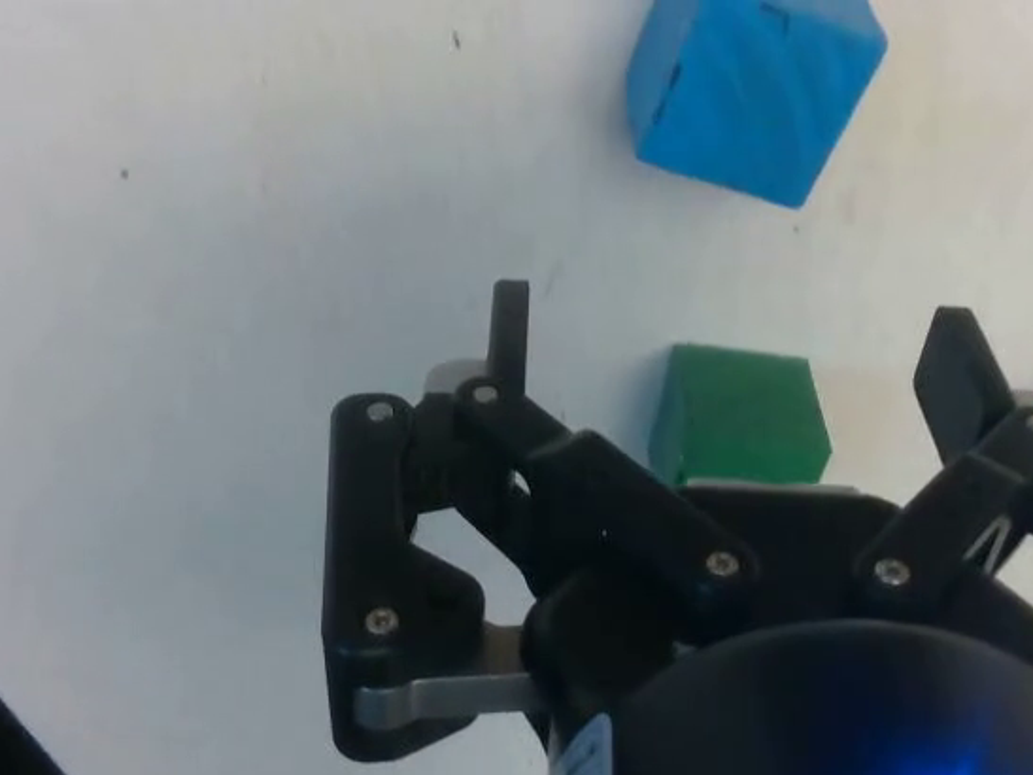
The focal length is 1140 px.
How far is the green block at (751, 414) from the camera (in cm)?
40.5
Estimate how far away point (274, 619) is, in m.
0.51
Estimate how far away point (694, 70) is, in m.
0.29
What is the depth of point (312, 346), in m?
0.40
